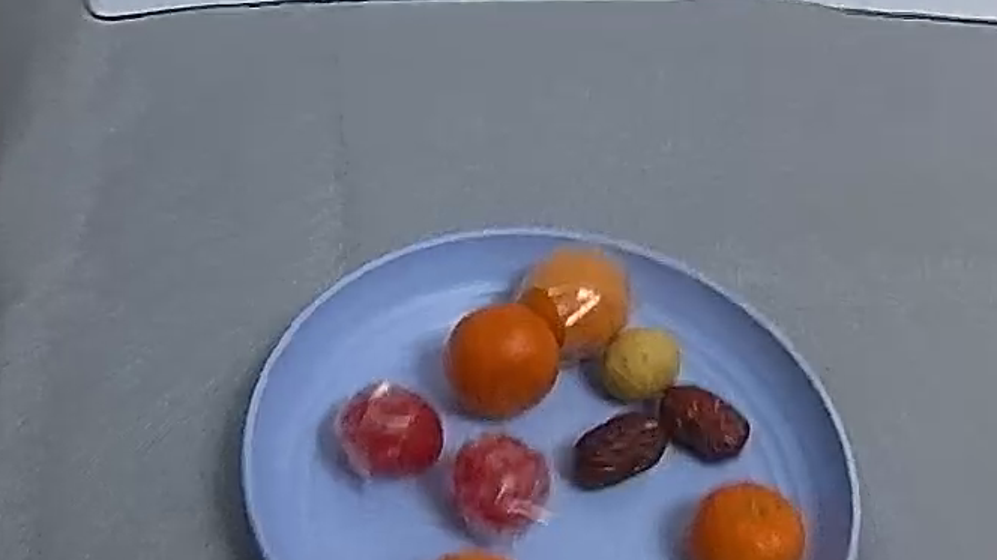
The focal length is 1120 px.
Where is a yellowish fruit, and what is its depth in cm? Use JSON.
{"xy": [640, 367], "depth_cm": 37.0}
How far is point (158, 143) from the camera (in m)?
0.470
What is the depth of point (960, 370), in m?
0.396
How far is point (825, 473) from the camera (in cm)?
34.5
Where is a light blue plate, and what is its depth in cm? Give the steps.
Pixel: (349, 550)
Endpoints: (243, 490), (858, 490)
Span in pixels = 858 - 243 = 615 px
Physical span ≈ 19.5 cm
Depth = focal length · physical span / span in pixels = 1120 · 19.5 / 615 = 35.5 cm
